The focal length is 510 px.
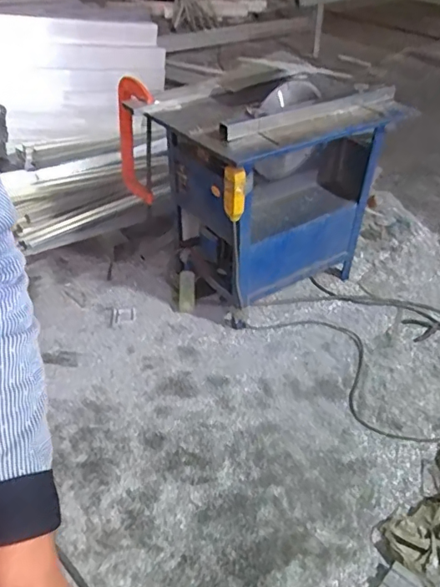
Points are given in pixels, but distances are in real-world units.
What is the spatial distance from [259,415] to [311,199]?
26.73 inches

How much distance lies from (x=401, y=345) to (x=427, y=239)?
22.16 inches

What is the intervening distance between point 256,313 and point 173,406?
1.462ft

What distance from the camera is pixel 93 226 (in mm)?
1834

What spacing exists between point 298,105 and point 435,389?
899 mm

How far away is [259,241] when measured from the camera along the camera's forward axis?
1535 millimetres

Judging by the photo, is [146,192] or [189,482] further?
[146,192]

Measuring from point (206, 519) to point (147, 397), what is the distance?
15.71 inches

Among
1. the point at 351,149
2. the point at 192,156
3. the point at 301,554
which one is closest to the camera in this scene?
the point at 301,554

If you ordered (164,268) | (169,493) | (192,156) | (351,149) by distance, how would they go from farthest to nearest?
(164,268)
(351,149)
(192,156)
(169,493)

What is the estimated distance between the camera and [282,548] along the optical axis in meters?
1.145

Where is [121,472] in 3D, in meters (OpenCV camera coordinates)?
(-0.249, 0.451, 1.274)

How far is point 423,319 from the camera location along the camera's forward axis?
5.547 feet

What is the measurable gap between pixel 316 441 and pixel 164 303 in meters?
0.701

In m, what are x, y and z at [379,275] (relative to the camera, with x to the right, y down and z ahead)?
(0.565, -0.063, 1.845)

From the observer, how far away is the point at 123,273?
1.885 meters

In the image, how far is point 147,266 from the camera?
1864 mm

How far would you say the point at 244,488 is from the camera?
49.56 inches

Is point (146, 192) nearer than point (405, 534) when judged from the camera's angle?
No

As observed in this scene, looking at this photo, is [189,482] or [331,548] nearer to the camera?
[331,548]

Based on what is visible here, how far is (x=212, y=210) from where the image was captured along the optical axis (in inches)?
59.07

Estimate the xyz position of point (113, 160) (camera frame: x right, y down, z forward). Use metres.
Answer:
(-0.468, -0.581, 2.264)

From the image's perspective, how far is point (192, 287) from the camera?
1.742 metres
